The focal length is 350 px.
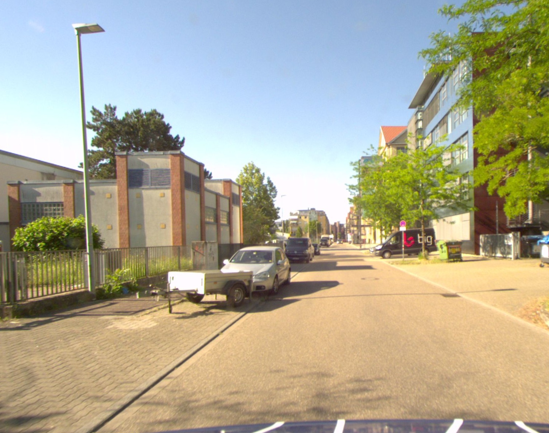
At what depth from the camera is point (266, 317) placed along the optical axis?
7925 mm

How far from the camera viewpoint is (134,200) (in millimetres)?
19654

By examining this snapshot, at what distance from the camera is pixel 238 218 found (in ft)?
96.3

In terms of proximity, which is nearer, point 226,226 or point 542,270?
point 542,270

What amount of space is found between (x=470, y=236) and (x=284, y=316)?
23.2 metres

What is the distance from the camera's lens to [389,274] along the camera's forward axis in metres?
15.7

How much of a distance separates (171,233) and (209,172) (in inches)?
793

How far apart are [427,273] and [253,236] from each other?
27614 mm

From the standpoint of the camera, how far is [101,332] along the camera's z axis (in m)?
7.05

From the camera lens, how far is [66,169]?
112ft

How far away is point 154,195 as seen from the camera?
19.5 meters

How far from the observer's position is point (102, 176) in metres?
33.3

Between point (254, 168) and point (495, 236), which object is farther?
point (254, 168)

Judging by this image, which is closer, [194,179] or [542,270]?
[542,270]

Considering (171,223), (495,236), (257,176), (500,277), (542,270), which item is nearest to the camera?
(500,277)

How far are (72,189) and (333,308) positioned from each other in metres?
16.8

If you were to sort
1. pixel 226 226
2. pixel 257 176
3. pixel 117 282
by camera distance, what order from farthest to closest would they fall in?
pixel 257 176, pixel 226 226, pixel 117 282

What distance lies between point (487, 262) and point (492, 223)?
23.2 ft

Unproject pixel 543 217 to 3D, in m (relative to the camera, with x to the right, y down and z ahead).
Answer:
(19.45, -0.03, 21.84)

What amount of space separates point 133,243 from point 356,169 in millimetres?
31235

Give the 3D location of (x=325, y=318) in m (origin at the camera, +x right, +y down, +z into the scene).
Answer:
(1.15, 2.23, 7.33)

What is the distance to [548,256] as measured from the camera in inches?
523

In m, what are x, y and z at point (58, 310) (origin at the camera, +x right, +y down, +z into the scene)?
(-4.83, 2.24, 9.03)
